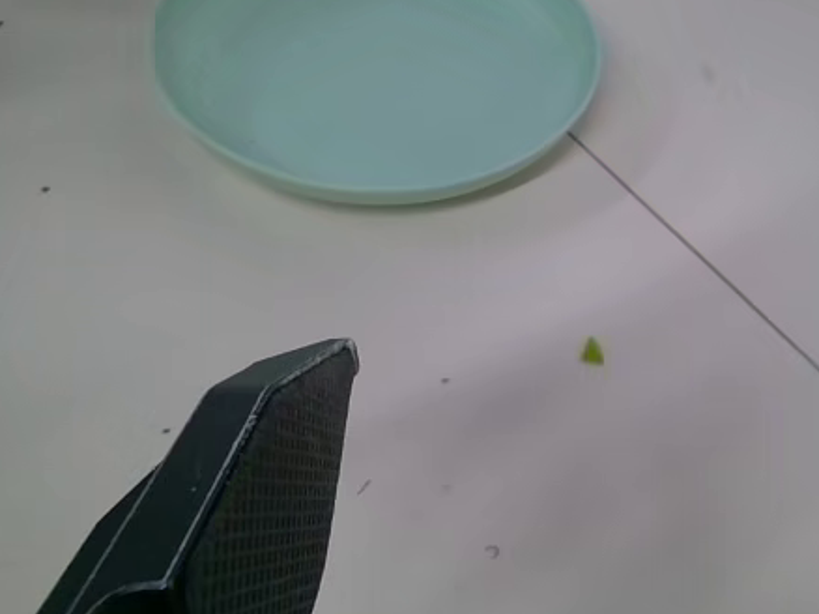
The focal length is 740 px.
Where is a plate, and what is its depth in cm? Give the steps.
Position in the image: (373, 49)
Edge pixels: (154, 58), (599, 58)
Size in the image = 599 - 154 = 445 px
True size ≈ 20.3 cm
Depth = focal length · true size / size in the image = 740 · 20.3 / 445 = 33.8 cm
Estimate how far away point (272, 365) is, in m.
0.09
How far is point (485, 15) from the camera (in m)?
0.38
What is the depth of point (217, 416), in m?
0.07
